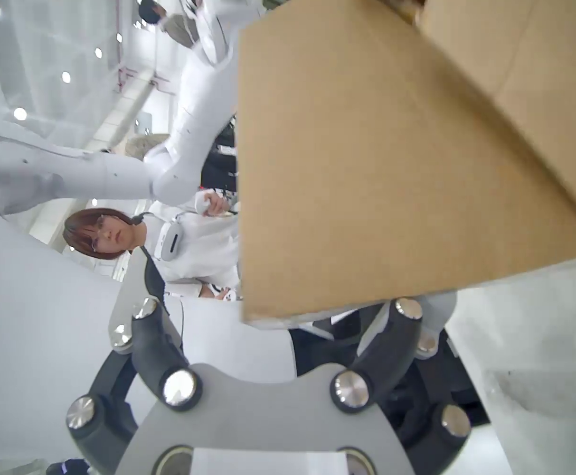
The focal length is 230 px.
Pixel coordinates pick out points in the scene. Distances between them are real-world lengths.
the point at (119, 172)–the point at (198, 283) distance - 26 inches.
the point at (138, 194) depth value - 18 inches.
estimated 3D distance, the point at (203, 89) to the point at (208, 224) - 26 inches.
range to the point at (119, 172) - 16 inches.
